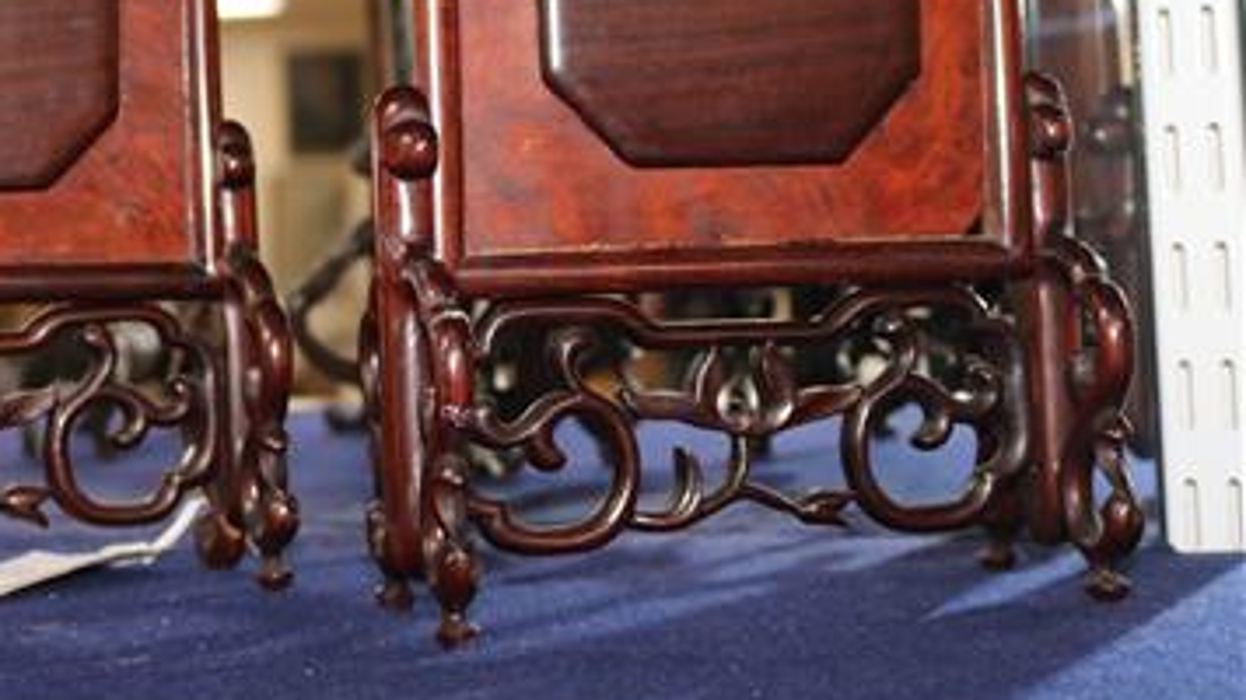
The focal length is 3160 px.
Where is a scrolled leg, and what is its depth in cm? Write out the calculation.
Position in the image: (1083, 362)
Edges: (1041, 75), (1111, 600)
Apparent size = √((1111 - 1041)² + (600 - 75)²) = 530 px
True size ≈ 14.2 cm
Depth = focal length × true size / apparent size = 3160 × 14.2 / 530 = 84.7 cm
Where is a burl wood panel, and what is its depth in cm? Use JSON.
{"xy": [495, 12], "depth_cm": 83.1}
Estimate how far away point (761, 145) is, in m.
0.836
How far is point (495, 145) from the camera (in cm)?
82.9
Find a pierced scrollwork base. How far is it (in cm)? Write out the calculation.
Position in the image: (740, 393)
Edges: (369, 393), (1125, 393)
Apparent size = 1125 - 369 = 756 px
True size ≈ 20.2 cm
Depth = focal length × true size / apparent size = 3160 × 20.2 / 756 = 84.4 cm
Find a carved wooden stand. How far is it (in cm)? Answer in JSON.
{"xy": [726, 110], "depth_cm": 83.5}
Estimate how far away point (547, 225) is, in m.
0.828
